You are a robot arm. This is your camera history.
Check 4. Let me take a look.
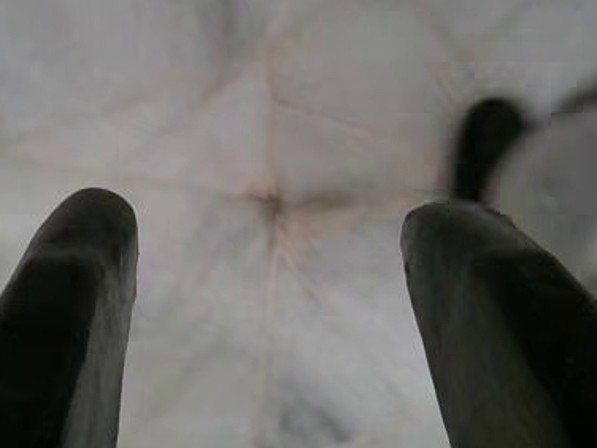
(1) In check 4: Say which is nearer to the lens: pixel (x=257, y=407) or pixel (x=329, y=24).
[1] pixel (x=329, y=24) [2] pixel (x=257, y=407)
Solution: 1
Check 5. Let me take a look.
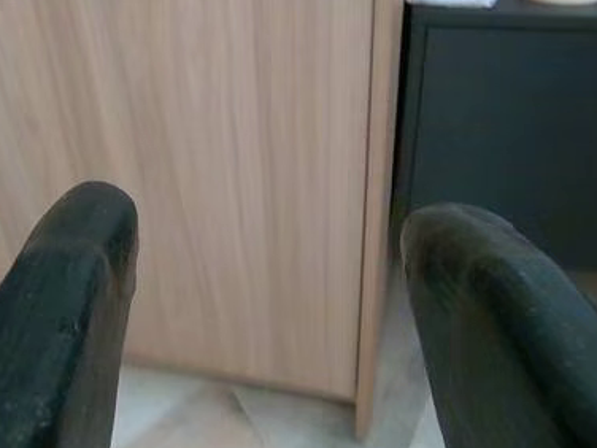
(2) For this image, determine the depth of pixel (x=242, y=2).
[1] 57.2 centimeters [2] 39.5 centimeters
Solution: 1
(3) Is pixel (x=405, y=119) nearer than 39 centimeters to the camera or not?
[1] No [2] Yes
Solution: 1
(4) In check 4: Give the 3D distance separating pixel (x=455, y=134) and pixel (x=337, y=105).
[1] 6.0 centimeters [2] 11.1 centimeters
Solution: 2
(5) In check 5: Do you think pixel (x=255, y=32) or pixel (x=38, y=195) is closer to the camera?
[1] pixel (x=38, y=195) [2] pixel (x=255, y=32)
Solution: 2
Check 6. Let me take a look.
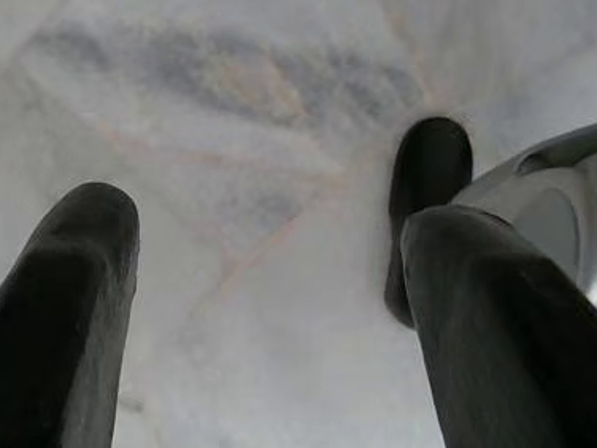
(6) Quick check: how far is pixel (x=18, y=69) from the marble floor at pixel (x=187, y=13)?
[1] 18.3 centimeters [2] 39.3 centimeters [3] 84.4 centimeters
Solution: 1
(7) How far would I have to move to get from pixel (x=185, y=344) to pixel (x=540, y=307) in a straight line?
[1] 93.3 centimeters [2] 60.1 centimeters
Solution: 2
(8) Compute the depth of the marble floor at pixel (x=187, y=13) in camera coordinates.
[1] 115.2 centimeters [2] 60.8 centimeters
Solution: 2
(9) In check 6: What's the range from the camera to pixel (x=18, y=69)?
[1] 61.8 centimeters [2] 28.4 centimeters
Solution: 1
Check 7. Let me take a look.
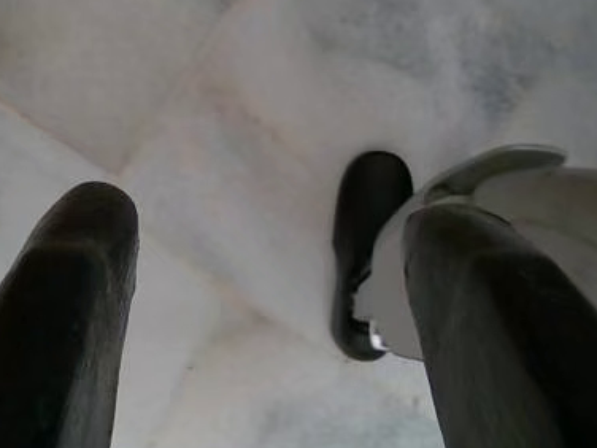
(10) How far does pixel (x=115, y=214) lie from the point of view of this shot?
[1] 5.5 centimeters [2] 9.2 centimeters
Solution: 2
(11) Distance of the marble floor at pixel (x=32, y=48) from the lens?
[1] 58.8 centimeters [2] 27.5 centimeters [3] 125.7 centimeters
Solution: 1
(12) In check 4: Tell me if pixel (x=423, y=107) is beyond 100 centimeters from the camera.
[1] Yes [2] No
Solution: 2
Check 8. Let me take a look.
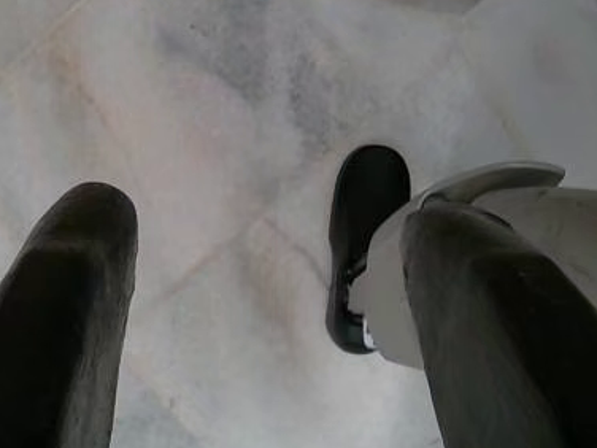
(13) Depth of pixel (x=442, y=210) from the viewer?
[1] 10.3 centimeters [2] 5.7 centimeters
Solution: 1
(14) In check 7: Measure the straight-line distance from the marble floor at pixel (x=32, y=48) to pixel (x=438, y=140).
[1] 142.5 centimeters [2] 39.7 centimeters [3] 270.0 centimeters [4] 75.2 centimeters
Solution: 2
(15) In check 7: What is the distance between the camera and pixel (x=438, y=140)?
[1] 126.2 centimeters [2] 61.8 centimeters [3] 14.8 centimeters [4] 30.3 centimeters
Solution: 2
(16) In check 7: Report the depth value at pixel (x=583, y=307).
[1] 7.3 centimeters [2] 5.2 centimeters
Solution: 1
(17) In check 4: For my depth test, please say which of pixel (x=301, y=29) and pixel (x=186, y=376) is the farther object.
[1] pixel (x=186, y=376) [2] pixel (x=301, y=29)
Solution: 1
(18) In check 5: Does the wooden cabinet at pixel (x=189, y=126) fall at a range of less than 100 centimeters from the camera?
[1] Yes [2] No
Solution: 1
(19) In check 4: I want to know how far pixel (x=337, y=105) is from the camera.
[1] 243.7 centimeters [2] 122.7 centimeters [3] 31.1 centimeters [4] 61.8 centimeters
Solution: 4
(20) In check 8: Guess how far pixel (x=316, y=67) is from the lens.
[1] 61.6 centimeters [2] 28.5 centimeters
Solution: 1
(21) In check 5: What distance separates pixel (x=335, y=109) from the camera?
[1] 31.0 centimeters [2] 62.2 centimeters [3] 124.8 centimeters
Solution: 2
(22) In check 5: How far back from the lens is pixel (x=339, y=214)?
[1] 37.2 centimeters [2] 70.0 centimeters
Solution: 2
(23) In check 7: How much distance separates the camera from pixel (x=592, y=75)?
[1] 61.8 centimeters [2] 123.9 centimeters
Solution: 1
